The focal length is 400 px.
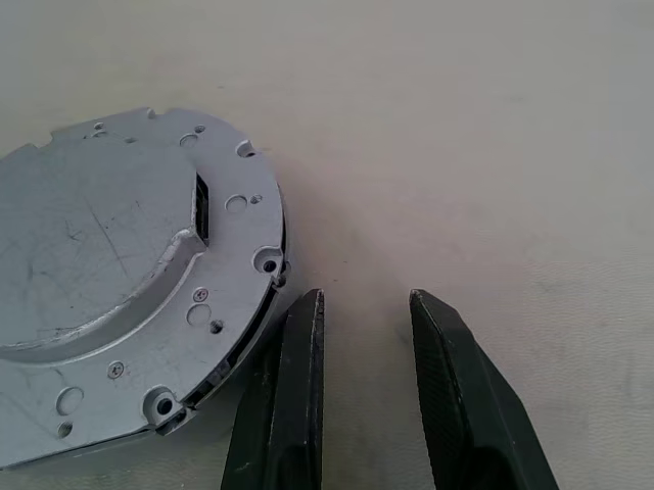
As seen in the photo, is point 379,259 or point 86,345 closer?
point 86,345

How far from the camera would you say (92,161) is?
0.09 meters

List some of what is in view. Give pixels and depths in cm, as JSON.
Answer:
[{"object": "flat round grey metal lid", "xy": [111, 276], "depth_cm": 7.7}]

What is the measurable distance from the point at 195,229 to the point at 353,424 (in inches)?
2.18

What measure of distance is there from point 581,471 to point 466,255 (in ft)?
0.19

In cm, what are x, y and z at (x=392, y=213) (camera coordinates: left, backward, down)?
(-2.2, -12.8, -0.9)

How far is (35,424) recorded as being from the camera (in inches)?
2.75

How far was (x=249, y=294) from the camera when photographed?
7.9cm

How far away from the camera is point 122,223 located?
8.2 centimetres

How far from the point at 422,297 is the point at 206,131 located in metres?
0.06

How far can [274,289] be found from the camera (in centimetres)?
7.6

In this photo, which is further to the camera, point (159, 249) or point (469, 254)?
point (469, 254)

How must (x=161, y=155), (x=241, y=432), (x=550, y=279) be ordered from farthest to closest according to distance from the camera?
(x=550, y=279)
(x=161, y=155)
(x=241, y=432)

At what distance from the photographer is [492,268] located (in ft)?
0.38

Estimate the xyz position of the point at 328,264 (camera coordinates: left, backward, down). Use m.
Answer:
(-0.002, -0.118, 0.007)

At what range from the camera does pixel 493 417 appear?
0.207 ft

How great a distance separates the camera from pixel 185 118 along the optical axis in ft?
0.33

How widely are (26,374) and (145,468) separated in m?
0.03
